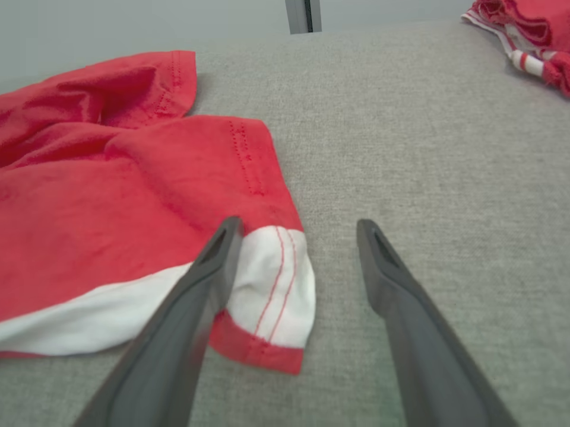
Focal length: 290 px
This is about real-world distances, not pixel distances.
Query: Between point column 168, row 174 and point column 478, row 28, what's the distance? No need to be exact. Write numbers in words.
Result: twenty-nine centimetres
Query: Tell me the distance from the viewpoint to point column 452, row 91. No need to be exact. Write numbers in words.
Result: seventeen centimetres
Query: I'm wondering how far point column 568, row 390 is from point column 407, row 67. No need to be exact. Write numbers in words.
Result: twenty centimetres
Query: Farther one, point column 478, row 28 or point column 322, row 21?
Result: point column 322, row 21
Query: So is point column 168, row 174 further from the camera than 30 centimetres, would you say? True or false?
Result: false
